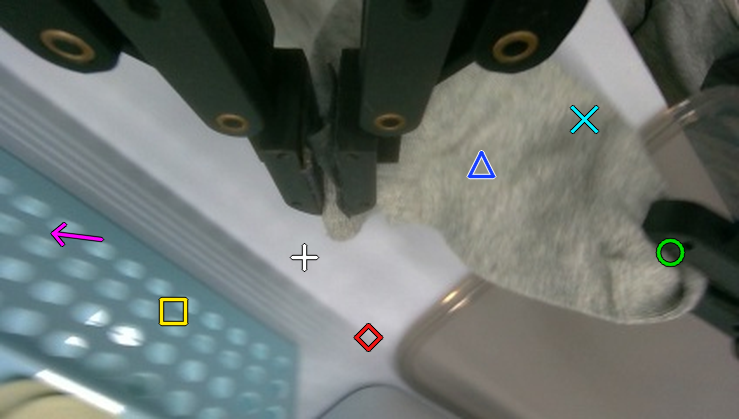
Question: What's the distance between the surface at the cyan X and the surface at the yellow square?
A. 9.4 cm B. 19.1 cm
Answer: B

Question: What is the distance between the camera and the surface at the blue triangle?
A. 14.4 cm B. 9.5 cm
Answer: A

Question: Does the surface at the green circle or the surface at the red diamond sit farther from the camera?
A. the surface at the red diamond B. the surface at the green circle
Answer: A

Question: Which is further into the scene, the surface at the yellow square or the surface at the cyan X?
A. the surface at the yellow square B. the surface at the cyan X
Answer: A

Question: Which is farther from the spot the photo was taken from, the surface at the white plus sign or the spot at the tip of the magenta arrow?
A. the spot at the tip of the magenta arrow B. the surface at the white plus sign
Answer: B

